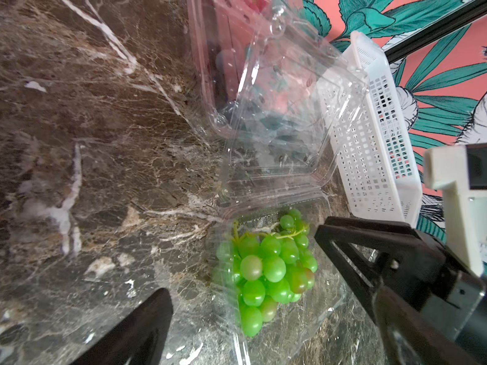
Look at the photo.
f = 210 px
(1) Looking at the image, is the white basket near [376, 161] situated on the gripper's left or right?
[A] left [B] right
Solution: B
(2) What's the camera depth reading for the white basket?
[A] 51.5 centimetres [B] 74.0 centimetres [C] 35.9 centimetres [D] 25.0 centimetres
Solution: C
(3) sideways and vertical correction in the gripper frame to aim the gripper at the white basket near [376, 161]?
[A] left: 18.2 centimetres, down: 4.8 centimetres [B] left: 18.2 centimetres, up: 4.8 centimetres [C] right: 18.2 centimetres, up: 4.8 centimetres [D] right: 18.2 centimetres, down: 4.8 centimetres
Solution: D
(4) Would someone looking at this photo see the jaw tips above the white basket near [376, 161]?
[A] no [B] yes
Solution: A
